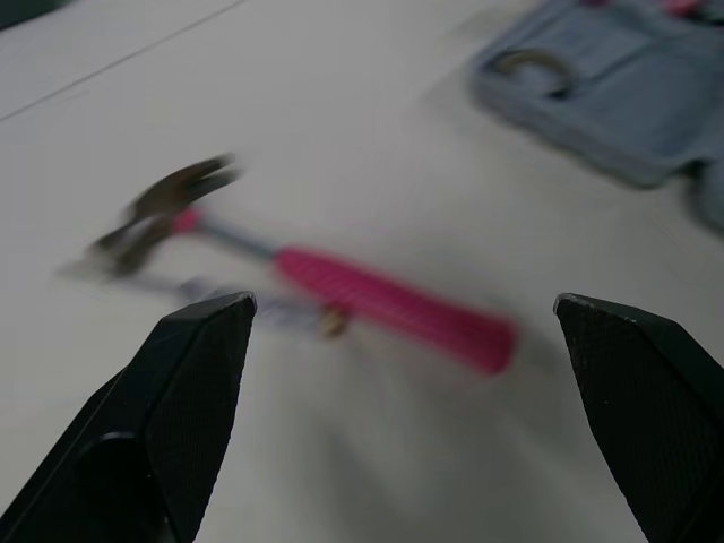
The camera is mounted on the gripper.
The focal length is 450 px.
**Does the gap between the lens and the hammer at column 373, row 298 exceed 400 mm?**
No

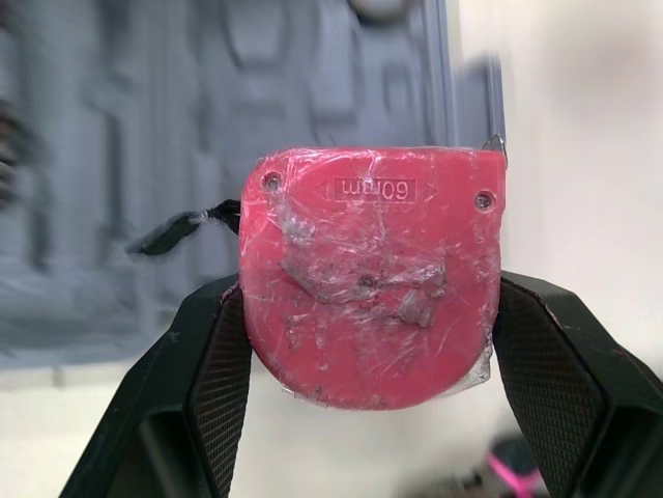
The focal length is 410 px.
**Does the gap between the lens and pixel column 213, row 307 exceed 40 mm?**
Yes

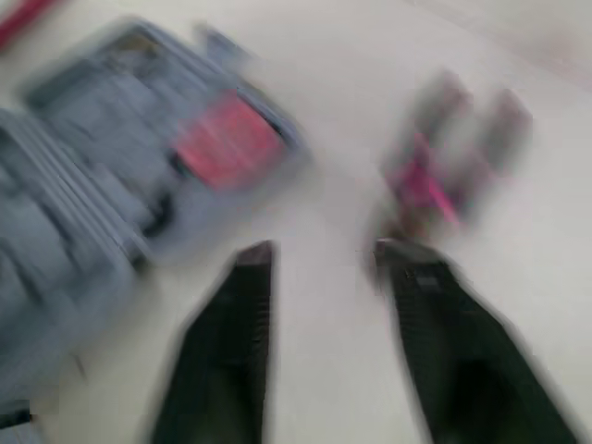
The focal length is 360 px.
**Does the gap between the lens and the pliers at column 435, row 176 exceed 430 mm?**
No

